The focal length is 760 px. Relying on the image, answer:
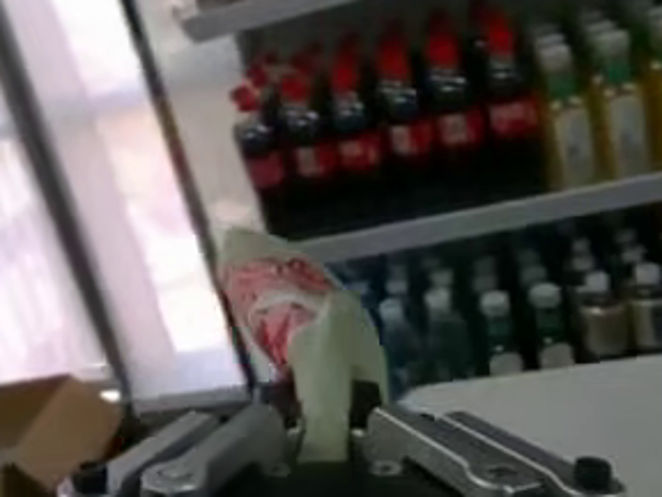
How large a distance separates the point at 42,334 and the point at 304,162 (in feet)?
4.253

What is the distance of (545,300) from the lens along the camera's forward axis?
1.135m

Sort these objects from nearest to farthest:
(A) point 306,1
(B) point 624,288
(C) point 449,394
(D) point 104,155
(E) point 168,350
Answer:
1. (C) point 449,394
2. (A) point 306,1
3. (B) point 624,288
4. (D) point 104,155
5. (E) point 168,350

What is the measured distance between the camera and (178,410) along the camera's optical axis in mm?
2091

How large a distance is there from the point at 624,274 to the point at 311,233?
1.503ft

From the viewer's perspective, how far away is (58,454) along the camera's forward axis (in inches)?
70.50

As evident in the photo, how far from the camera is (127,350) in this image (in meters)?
2.064

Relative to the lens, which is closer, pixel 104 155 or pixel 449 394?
pixel 449 394

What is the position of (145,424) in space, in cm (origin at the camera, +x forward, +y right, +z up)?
(210.6, -52.0, -48.9)

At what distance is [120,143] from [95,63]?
20.2cm

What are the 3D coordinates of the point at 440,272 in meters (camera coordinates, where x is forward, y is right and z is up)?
(1.226, 0.170, -0.037)

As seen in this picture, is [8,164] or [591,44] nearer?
[591,44]

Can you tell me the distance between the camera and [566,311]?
1189mm

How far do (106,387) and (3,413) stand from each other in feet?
0.962

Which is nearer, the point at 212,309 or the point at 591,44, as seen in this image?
the point at 591,44

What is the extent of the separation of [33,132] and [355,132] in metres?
1.080

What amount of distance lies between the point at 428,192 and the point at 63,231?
1.148m

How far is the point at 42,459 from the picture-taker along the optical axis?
1737 millimetres

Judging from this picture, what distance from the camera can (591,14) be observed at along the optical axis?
1.104 meters

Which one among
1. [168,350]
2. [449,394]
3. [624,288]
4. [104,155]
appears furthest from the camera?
[168,350]

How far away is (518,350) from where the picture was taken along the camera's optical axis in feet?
3.899

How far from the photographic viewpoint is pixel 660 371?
55.5 cm

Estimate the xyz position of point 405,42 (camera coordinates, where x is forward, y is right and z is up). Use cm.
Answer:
(116.7, 11.3, 31.7)
